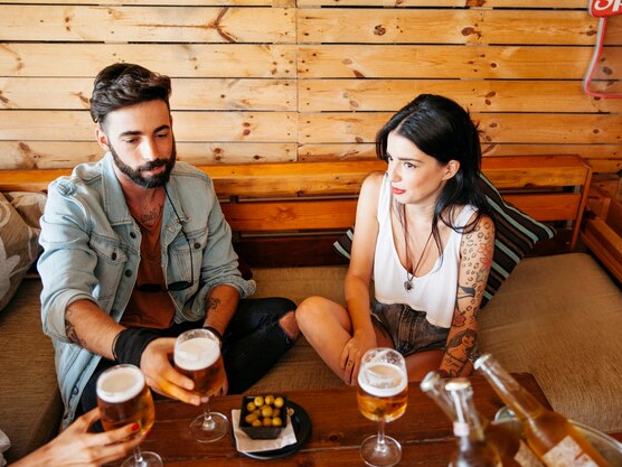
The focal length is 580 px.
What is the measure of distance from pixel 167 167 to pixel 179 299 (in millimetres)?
501

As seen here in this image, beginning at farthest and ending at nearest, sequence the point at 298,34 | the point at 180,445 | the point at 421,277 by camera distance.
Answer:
the point at 298,34 > the point at 421,277 > the point at 180,445

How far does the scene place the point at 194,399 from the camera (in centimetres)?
135

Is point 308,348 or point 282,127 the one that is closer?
point 308,348

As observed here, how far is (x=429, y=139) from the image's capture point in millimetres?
1828

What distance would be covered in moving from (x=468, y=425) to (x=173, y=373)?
69cm

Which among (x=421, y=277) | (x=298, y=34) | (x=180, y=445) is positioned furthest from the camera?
(x=298, y=34)

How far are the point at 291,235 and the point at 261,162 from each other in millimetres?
429

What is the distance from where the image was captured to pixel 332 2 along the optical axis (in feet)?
7.82

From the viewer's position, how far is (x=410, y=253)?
2110 millimetres

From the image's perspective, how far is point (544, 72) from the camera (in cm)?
257

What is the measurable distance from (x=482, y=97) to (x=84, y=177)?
5.62 feet

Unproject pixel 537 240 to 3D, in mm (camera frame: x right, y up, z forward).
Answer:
(923, -27, 2366)

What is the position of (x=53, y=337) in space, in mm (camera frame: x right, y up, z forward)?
(-843, -340, 1904)

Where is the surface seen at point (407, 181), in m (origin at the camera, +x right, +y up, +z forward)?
(0.31, 0.17, 1.88)

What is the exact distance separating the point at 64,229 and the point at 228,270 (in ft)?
2.06

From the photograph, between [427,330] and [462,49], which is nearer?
[427,330]

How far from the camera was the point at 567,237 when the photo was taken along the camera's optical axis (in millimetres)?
2808

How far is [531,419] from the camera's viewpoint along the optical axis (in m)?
1.15

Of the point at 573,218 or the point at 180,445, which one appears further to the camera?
the point at 573,218

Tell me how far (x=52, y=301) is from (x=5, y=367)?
0.43 meters

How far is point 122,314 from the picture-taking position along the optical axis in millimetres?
2069

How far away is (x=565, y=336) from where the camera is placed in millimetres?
2174
